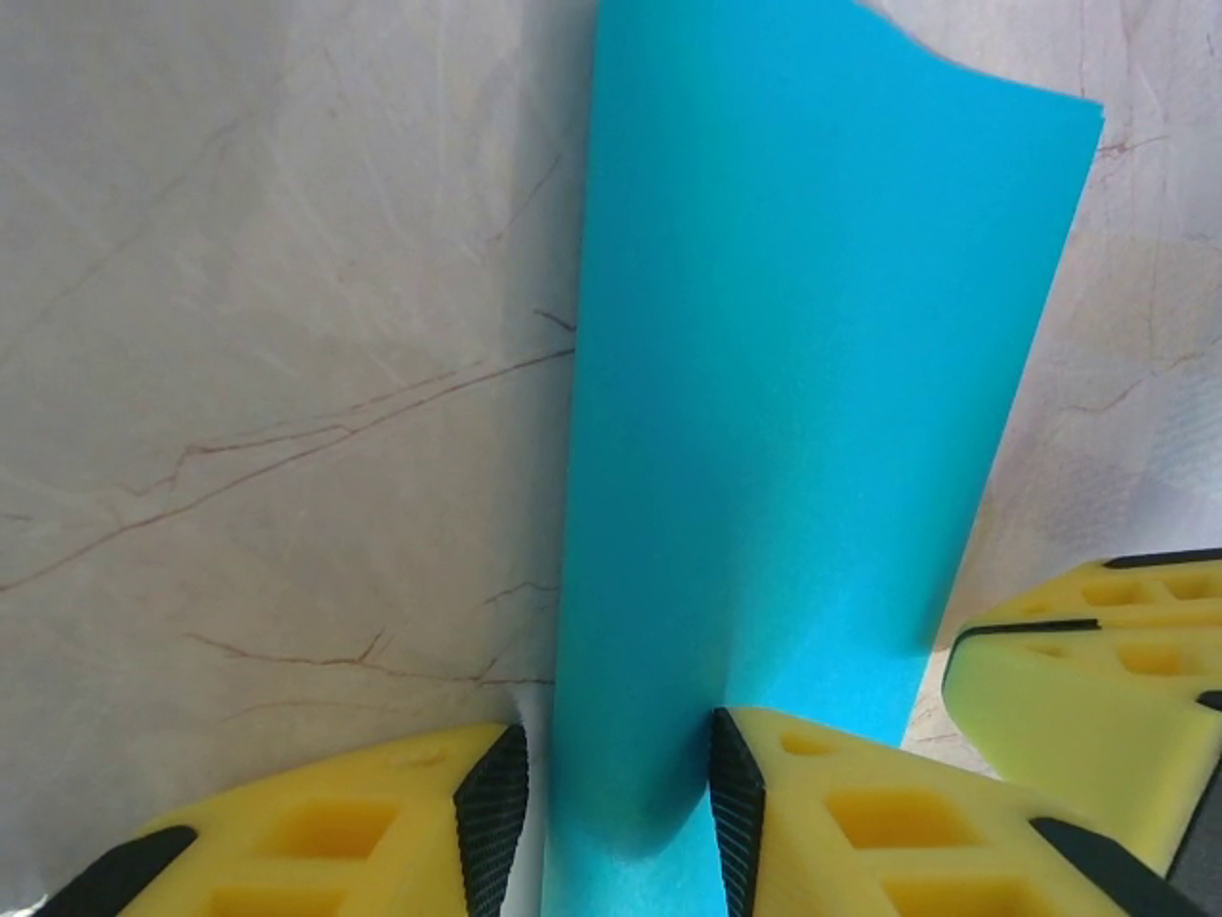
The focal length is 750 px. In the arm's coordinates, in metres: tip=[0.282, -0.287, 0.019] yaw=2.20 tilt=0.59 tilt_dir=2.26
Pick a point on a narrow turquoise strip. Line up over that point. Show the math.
Narrow turquoise strip: at (802, 383)
Where the gripper would land: (606, 744)
Gap right in the image ≈ 0.028 m
Gap up in the image ≈ 0.042 m
Image right, in the arm's axes = (cos(yaw), sin(yaw)) = (cos(2.20), sin(2.20)) = (-0.589, 0.808)
Image up, in the arm's axes = (-sin(yaw), cos(yaw)) = (-0.808, -0.589)
Move = gap right × image right + gap up × image up = 0.028 × (-0.589, 0.808) + 0.042 × (-0.808, -0.589) = (-0.050, -0.002) m
Target = tip + move = (0.282, -0.287) + (-0.050, -0.002) = (0.232, -0.289) m
Length of the move = √((-0.050)² + (-0.002)²) = 0.050 m
Lined up before moving (within 0.02 m)? 0.050 ≥ 0.02, so no
